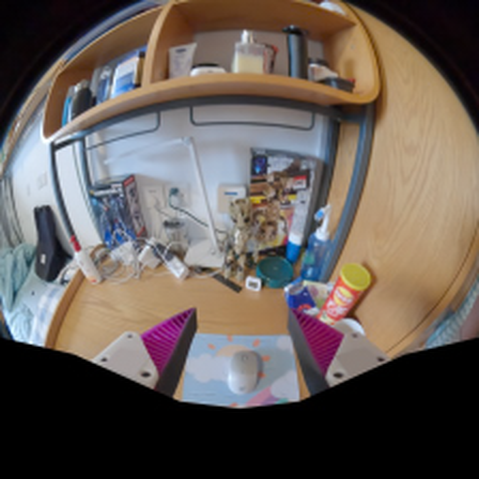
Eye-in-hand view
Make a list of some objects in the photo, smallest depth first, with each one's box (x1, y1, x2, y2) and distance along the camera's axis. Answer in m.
1. white computer mouse: [227, 351, 259, 393]; 0.304 m
2. red chip canister: [319, 263, 370, 325]; 0.306 m
3. blue mouse pad: [182, 334, 299, 408]; 0.378 m
4. white tube: [75, 250, 103, 284]; 0.450 m
5. blue spray bottle: [302, 205, 331, 280]; 0.493 m
6. green round container: [257, 257, 293, 289]; 0.574 m
7. white power strip: [152, 240, 190, 280]; 0.580 m
8. white desk lamp: [160, 137, 225, 267]; 0.652 m

